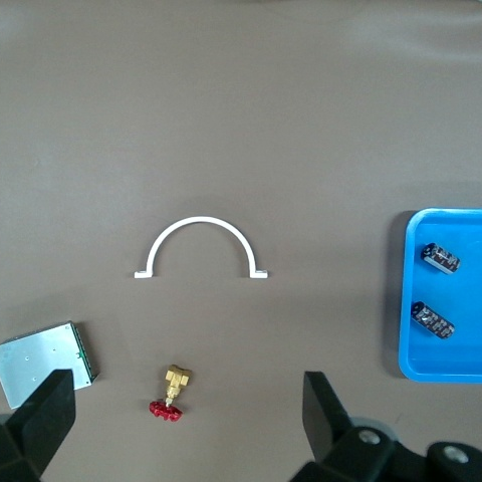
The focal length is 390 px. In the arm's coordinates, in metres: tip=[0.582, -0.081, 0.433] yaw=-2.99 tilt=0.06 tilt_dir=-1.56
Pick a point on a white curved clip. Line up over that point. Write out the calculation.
White curved clip: pixel (255, 273)
Spot straight below the gripper: (205, 276)
Offset right in the picture ≈ 0.076 m
Offset up in the picture ≈ 0.005 m
Picture right, in the arm's axes = (cos(yaw), sin(yaw)) = (cos(-2.99), sin(-2.99)) = (-0.989, -0.151)
Picture up, in the arm's axes = (-sin(yaw), cos(yaw)) = (0.151, -0.989)
Move = offset right × picture right + offset up × picture up = 0.076 × (-0.989, -0.151) + 0.005 × (0.151, -0.989) = (-0.074, -0.016) m
New position = tip + move = (0.582, -0.081) + (-0.074, -0.016) = (0.508, -0.097) m
Distance to move = √((-0.074)² + (-0.016)²) = 0.076 m
Lined up to begin with (within 0.02 m)? 0.076 ≥ 0.02, so no
